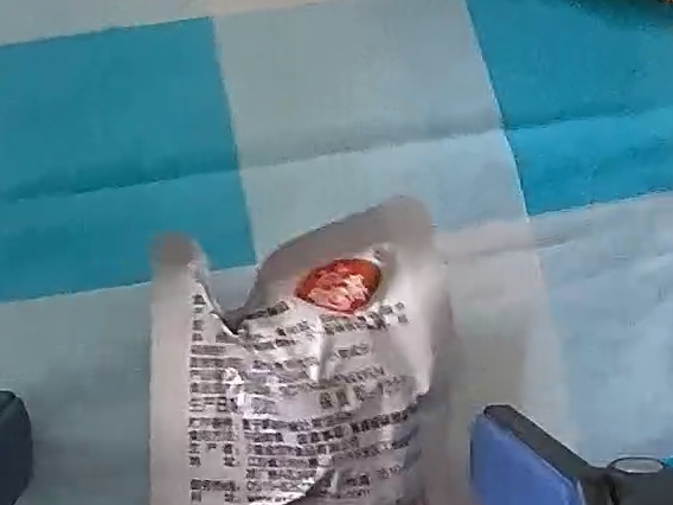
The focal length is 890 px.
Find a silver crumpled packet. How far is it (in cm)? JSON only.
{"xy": [300, 434], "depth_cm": 14.5}
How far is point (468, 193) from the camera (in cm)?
17.8
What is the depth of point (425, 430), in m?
0.154
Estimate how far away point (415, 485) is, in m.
0.151
